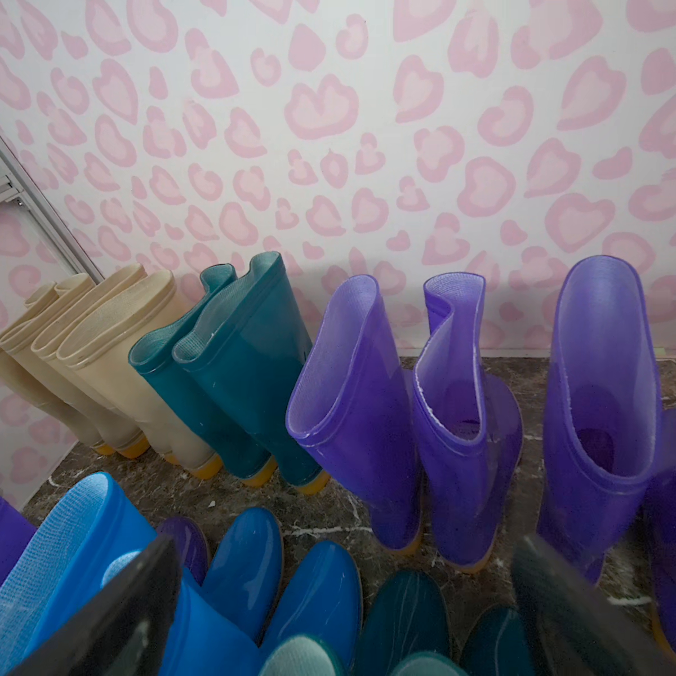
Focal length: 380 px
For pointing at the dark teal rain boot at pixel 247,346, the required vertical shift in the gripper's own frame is down.
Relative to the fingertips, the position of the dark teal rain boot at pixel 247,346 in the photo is higher.
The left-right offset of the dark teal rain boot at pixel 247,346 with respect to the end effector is 9.9 centimetres to the left.
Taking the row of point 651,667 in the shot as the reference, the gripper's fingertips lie above it.
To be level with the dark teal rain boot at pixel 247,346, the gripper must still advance 27.5 centimetres.
